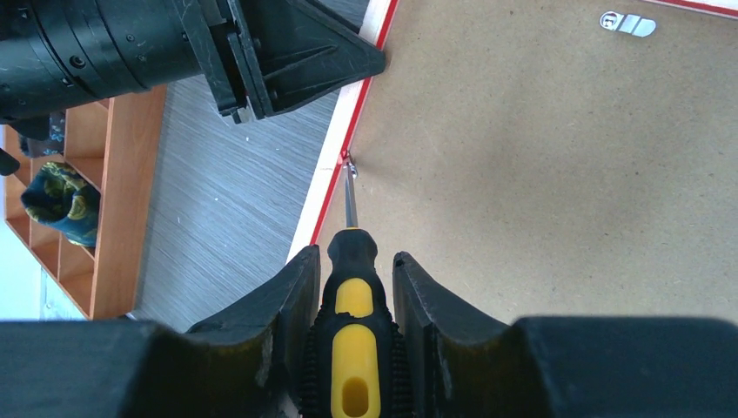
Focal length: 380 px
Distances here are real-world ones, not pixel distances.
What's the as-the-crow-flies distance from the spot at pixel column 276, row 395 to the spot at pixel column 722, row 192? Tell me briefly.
That's roughly 20.6cm.
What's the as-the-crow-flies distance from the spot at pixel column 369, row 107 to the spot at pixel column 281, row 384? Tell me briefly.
That's roughly 20.5cm.
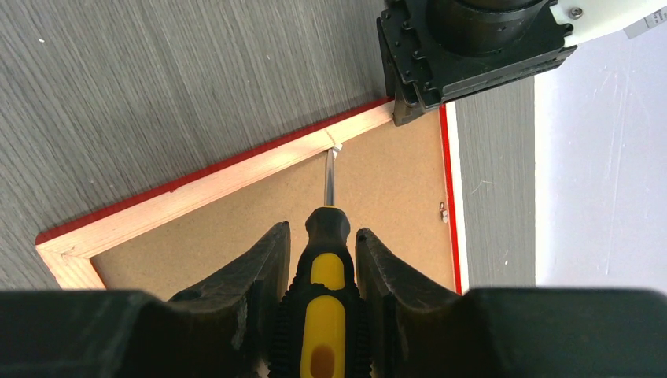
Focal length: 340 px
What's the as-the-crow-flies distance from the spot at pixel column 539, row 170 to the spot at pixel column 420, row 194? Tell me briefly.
That's roughly 32.7cm.
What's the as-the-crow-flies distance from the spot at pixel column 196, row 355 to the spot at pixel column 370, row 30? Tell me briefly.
That's roughly 27.8cm.
